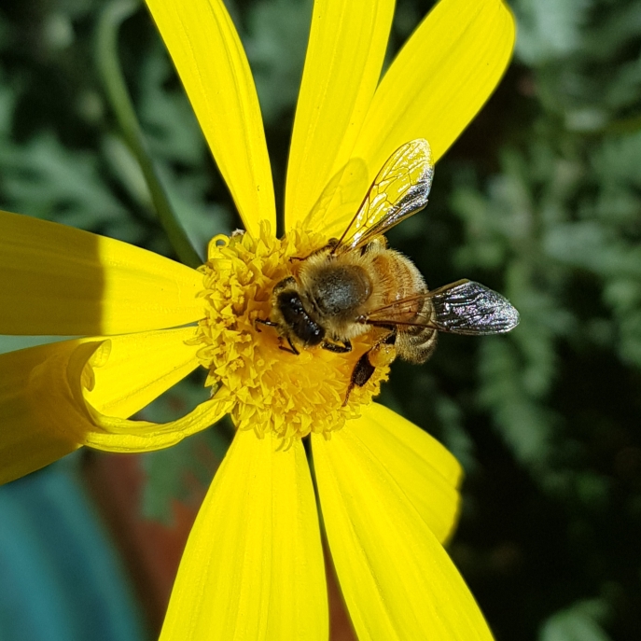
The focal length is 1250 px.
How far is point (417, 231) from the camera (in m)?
0.097
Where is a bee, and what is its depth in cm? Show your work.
Pixel: (380, 283)
Edge pixels: (294, 354), (432, 176)
Size in the image = √((432 - 294)² + (354 - 176)²) = 225 px
Physical size ≈ 1.3 cm
Distance = focal length · physical size / size in the image = 1250 · 1.3 / 225 = 7.2 cm
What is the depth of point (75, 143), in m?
0.093
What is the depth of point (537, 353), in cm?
9.0
